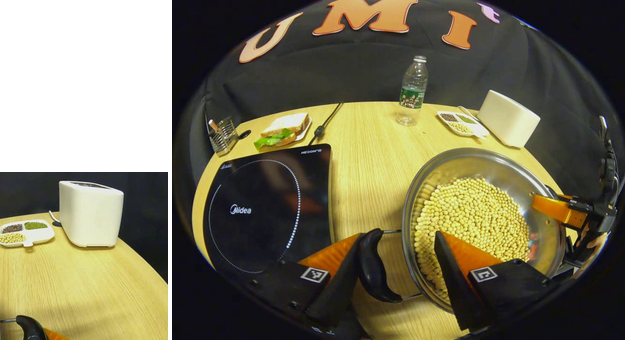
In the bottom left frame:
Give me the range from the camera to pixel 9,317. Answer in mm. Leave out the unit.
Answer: 174
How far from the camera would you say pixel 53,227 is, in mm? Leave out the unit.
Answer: 459
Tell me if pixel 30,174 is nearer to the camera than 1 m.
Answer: yes
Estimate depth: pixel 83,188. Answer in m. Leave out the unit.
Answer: 0.277
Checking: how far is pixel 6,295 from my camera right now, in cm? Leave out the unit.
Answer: 20.8
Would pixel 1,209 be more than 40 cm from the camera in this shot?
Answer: yes
